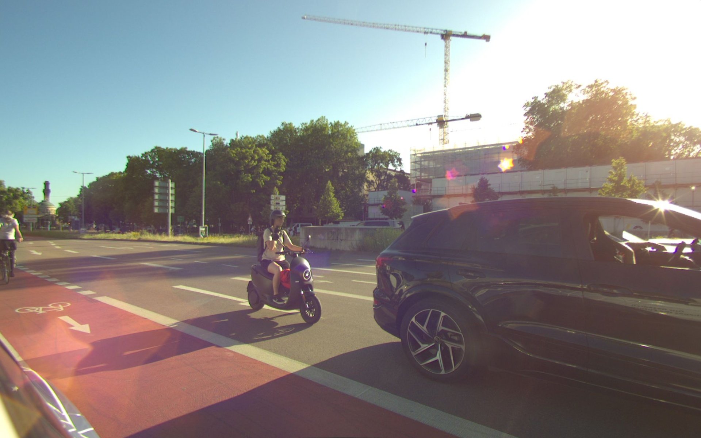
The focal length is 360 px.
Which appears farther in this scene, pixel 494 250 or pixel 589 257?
pixel 494 250

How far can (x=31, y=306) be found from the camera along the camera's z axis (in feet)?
22.2

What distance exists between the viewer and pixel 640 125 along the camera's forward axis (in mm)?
45221

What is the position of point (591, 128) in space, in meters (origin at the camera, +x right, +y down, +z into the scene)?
(32.39, -11.37, 47.91)

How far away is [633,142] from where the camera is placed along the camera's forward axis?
45.1 m

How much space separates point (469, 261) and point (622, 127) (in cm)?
5544

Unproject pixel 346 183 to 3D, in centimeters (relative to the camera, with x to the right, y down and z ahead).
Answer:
(38, -738, 7957)

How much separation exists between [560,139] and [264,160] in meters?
45.7

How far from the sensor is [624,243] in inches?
132

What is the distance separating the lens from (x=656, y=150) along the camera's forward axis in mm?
50197

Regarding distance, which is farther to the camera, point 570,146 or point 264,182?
point 264,182

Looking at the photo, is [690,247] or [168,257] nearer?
[690,247]

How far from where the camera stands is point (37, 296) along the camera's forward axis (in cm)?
778

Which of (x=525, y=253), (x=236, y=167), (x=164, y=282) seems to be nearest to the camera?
(x=525, y=253)

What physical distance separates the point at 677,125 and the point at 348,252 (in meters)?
65.0

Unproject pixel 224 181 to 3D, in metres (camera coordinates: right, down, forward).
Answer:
(-22.55, -6.61, 68.18)

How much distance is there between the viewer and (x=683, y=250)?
340 cm

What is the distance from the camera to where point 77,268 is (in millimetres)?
12902

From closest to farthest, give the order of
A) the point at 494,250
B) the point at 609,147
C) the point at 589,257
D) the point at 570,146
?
the point at 589,257, the point at 494,250, the point at 609,147, the point at 570,146

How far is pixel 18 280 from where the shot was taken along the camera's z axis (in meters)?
10.1

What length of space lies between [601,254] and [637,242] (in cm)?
142

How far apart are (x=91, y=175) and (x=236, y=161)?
19.8m

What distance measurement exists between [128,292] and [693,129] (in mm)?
70750
